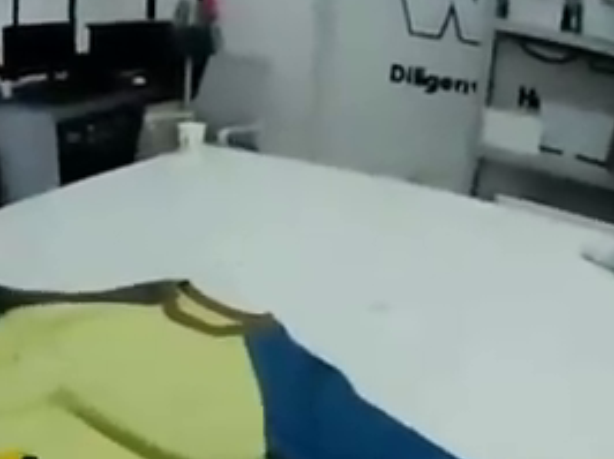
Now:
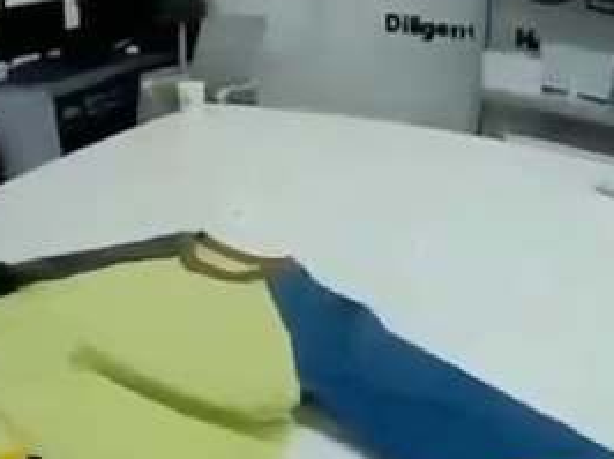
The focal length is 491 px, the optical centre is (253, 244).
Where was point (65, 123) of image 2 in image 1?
[66, 148]
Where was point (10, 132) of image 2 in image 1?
[11, 151]
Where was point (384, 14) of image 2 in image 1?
[389, 64]
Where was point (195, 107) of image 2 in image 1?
[193, 148]
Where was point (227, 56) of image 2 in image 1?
[231, 95]
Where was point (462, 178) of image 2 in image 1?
[449, 241]
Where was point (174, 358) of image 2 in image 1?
[147, 407]
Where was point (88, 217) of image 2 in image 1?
[78, 254]
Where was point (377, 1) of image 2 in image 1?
[383, 50]
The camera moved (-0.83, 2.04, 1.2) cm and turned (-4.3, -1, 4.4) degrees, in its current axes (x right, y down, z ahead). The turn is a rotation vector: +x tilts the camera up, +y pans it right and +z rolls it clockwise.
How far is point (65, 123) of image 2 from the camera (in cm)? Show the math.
Same point in image 1: (66, 148)
Lens distortion: too large to triangulate
Estimated depth ≈ 227.0 cm
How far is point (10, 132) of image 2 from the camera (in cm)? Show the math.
Same point in image 1: (11, 151)
Lens distortion: too large to triangulate
Estimated depth ≈ 235.6 cm
